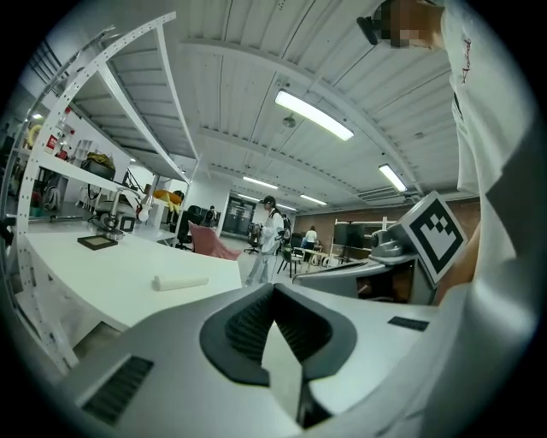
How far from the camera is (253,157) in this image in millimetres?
3257

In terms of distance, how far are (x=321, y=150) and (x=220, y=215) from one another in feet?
11.771

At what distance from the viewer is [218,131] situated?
2.376m

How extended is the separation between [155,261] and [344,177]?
391.4 centimetres

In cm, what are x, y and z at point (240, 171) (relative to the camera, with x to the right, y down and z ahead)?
(-109.9, -159.0, 426.4)

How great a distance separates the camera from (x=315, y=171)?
123.13 inches

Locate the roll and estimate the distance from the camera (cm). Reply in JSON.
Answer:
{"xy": [180, 281], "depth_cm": 30.4}

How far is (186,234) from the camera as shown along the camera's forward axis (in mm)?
2430

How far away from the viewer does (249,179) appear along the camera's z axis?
3.888m

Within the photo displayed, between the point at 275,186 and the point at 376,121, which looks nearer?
the point at 376,121

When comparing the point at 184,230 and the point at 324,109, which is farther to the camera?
the point at 184,230

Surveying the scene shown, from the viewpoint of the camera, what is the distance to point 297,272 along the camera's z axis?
3145 mm

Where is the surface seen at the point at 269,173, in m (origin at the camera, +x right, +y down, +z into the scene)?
(-0.088, -1.408, 3.984)

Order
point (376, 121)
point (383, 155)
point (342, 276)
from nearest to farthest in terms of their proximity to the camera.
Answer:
1. point (342, 276)
2. point (376, 121)
3. point (383, 155)

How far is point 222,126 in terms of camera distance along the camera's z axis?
222.2 cm

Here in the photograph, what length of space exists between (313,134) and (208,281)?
257.0cm

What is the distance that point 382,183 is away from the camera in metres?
2.818

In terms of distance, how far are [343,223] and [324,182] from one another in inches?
63.17
